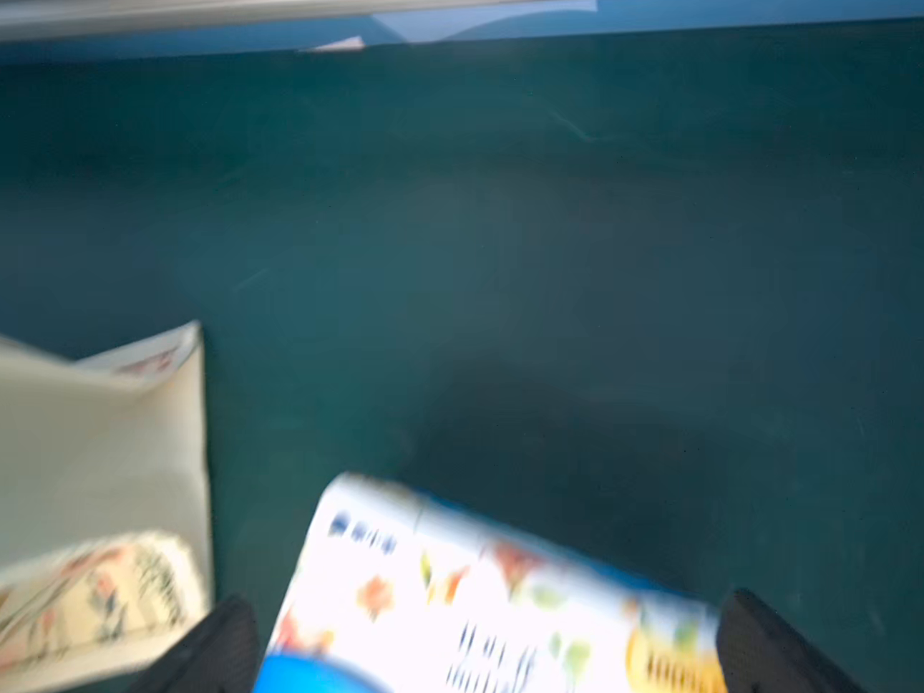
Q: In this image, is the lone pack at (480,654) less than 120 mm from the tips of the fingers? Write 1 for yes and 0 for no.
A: 1
